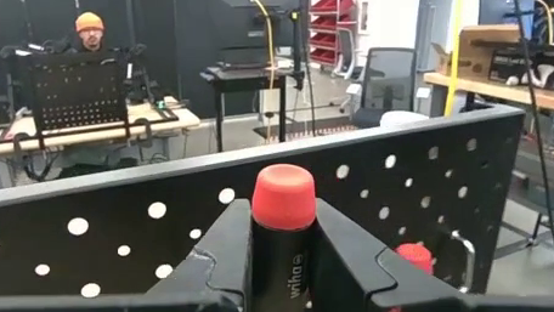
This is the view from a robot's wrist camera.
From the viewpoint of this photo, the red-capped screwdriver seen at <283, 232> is 0.09 meters away.
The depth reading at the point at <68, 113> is 2.00 meters.
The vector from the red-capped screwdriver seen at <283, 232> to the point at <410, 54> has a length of 3.81 meters.
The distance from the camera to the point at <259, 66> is 2.55 meters.
